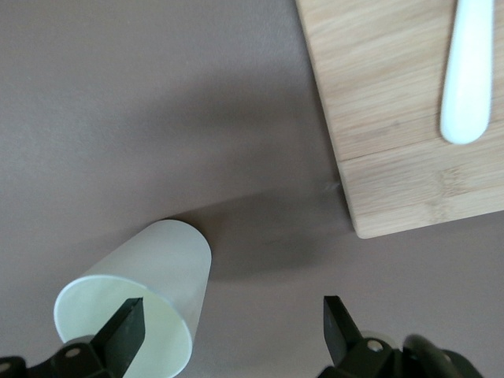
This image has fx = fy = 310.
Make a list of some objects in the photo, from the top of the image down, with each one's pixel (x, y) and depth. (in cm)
wooden cutting board: [379, 67], 15.7 cm
white utensil handle: [465, 110], 15.7 cm
white cup: [167, 264], 17.1 cm

